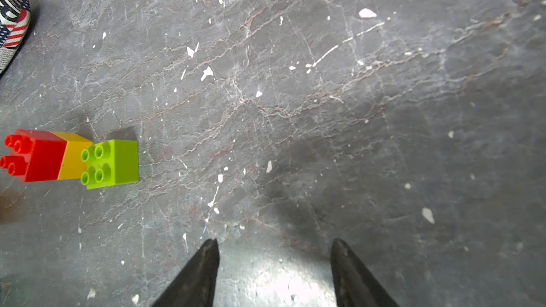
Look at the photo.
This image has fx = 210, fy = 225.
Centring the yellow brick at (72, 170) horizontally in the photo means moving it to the right.
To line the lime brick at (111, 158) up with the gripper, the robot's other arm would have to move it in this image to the right.
